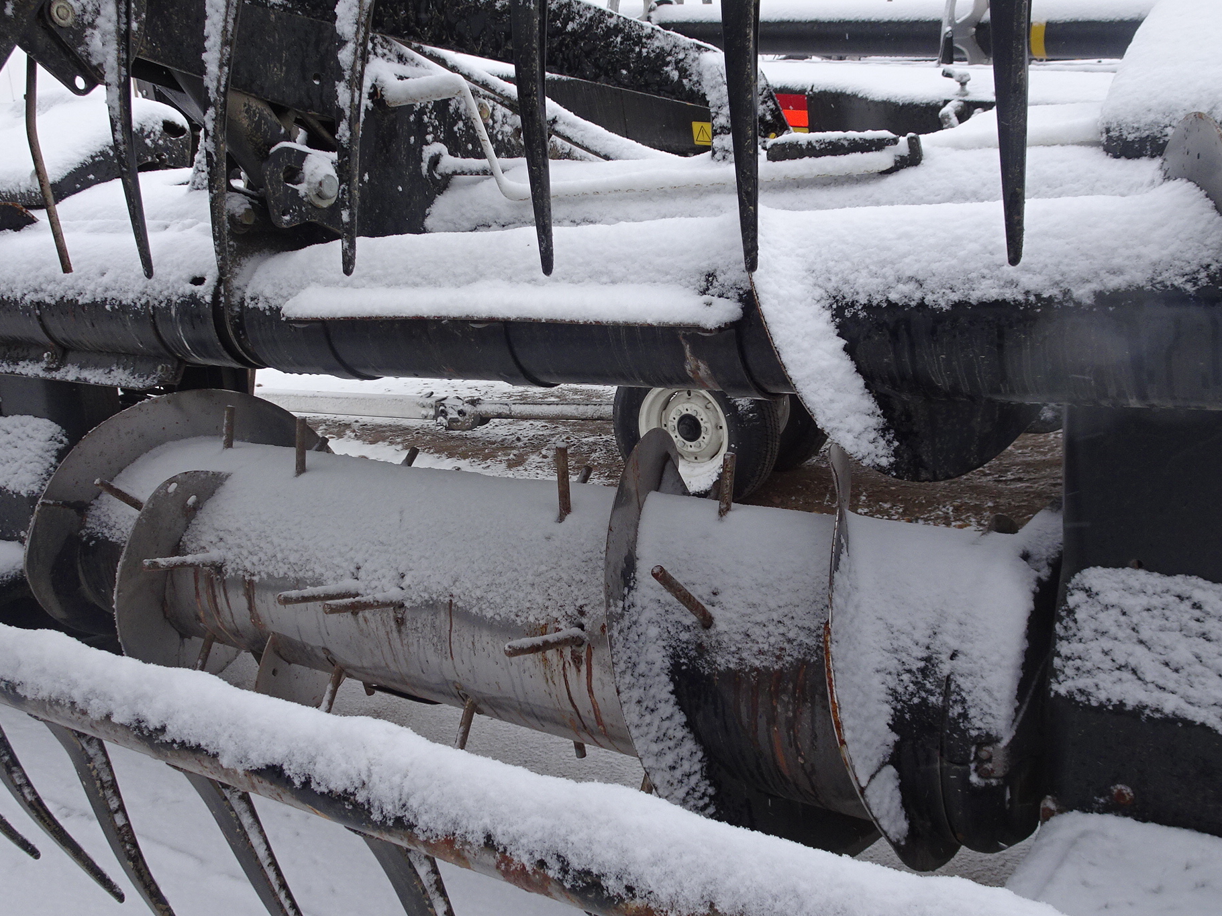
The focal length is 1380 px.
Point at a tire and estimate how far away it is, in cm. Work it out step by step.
Pixel: (704, 433)
Endpoints: (615, 406), (777, 455)
Size in the image = √((777 - 615)² + (455 - 406)²) = 169 px
True size ≈ 55.0 cm
Distance from the camera = focal length · true size / size in the image = 1380 · 55.0 / 169 = 449.1 cm
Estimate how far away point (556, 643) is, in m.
3.047
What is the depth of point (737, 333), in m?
2.704
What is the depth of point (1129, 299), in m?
2.187
